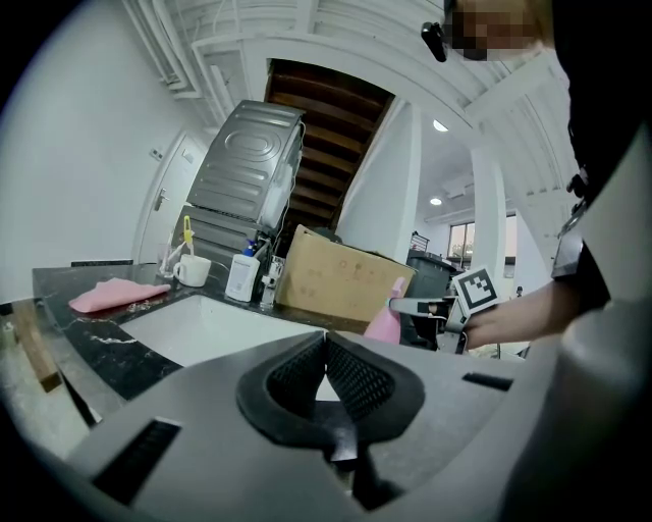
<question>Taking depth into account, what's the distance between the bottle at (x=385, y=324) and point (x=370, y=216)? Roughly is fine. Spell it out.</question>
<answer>One hundred twenty-eight centimetres.</answer>
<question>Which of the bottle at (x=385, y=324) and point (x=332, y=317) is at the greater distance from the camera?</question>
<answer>Point (x=332, y=317).</answer>
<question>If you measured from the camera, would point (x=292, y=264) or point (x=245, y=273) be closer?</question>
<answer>Point (x=245, y=273).</answer>
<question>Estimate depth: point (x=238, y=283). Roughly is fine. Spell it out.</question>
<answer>Forty-five centimetres.</answer>
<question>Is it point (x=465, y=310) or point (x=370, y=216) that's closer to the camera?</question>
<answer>Point (x=465, y=310).</answer>
